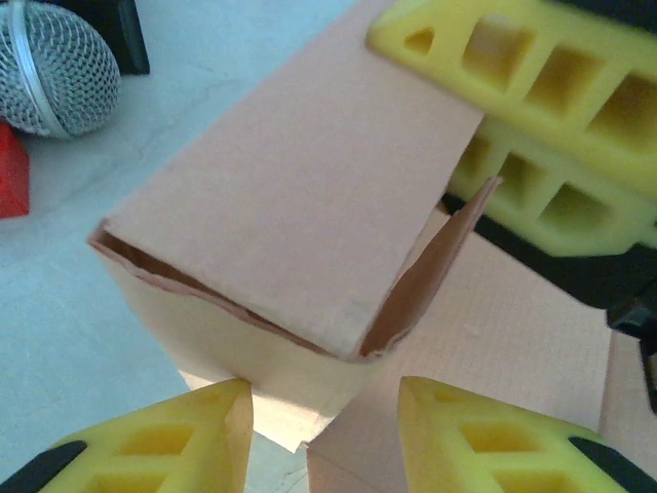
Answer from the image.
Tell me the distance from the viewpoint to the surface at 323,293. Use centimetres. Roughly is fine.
Around 5 centimetres

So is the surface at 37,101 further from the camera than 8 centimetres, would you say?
Yes

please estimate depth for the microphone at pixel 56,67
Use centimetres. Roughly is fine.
Around 15 centimetres

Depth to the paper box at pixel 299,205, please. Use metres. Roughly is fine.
Around 0.06 metres

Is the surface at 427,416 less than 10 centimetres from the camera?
Yes

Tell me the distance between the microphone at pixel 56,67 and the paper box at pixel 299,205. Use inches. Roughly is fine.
Around 6 inches

